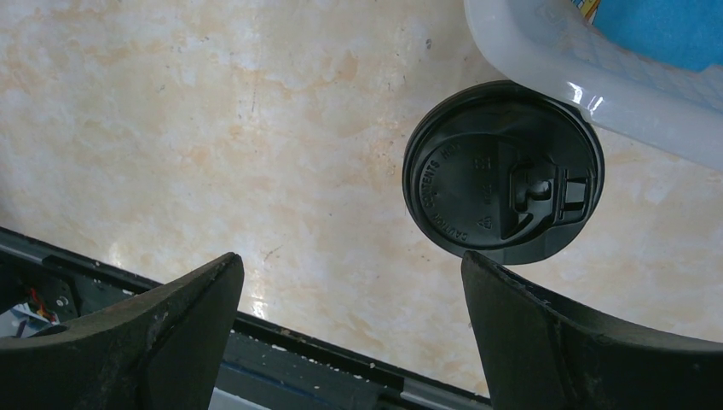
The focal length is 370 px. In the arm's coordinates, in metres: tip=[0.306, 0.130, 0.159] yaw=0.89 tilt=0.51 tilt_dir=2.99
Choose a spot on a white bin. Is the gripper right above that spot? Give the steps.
White bin: pixel (649, 100)
Where the gripper would land: (407, 157)
Error right in the image ~ 0.101 m
Error up in the image ~ 0.063 m
Image right, in the arm's axes = (cos(yaw), sin(yaw)) = (cos(0.89), sin(0.89)) = (0.629, 0.777)
Image up, in the arm's axes = (-sin(yaw), cos(yaw)) = (-0.777, 0.629)
Move = error right * image right + error up * image up = 0.101 * (0.629, 0.777) + 0.063 * (-0.777, 0.629) = (0.015, 0.118) m
Goal = tip + move = (0.306, 0.130) + (0.015, 0.118) = (0.321, 0.248) m
Distance to move = sqrt(0.015**2 + 0.118**2) = 0.119 m
Lined up (within 0.02 m)? 0.119 >= 0.02, so no
